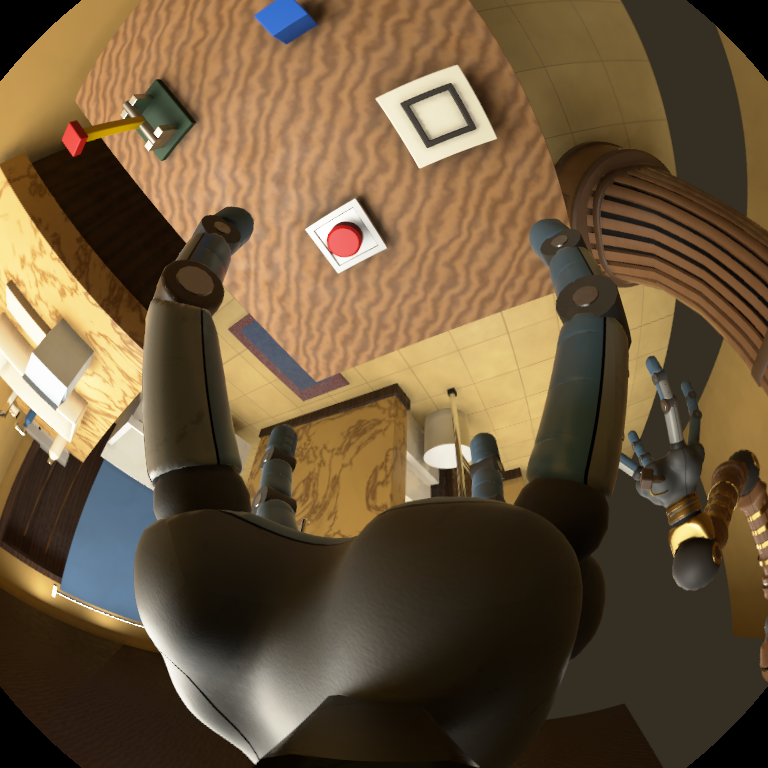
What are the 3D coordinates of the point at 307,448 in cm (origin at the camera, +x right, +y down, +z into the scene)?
(-51.4, 43.4, 190.4)

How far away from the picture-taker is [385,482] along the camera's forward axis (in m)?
1.426

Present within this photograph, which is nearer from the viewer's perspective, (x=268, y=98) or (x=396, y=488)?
(x=268, y=98)

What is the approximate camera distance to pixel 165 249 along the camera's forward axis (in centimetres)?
57.4

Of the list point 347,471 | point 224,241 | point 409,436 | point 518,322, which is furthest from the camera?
point 409,436

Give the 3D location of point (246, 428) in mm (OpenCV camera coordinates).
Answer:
(-1205, 390, 2371)

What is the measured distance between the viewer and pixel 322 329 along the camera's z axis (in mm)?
560

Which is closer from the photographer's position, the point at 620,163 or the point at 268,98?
the point at 268,98

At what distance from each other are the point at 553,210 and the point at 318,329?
18.67 inches

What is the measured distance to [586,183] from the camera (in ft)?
2.147

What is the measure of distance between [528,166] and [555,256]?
37.1 centimetres

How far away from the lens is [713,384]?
4.823 feet

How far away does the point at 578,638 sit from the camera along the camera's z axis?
0.040 m

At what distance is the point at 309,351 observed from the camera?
0.605m

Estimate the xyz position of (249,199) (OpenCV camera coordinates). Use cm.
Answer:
(-21.2, -29.1, 36.8)

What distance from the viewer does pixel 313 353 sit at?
23.95 inches

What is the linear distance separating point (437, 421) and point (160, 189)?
6.137ft

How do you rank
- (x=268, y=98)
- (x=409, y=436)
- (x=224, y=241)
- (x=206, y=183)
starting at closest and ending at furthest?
(x=224, y=241) → (x=268, y=98) → (x=206, y=183) → (x=409, y=436)

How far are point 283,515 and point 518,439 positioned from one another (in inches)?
96.36

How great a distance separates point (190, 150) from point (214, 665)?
1.862 feet

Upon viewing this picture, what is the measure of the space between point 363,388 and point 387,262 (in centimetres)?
146.2

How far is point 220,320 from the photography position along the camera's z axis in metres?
1.524

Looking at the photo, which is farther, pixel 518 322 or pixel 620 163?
pixel 518 322
